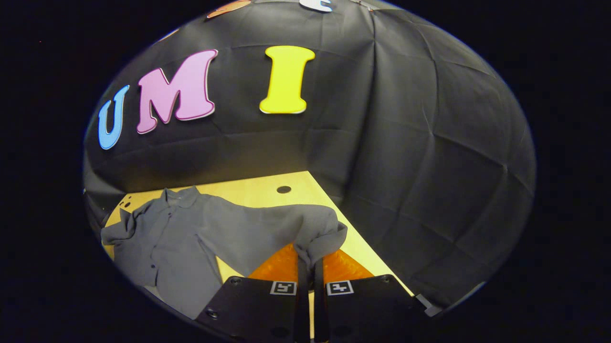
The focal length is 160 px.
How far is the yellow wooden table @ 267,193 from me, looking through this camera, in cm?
53.3 cm or so.
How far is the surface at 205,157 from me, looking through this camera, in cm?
49.5 cm or so.
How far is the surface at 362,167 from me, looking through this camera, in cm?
61.0 cm or so.
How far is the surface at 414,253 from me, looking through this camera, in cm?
44.7 cm or so.
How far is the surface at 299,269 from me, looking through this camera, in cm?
8.3 cm or so.
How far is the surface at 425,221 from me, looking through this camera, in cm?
41.9 cm or so.
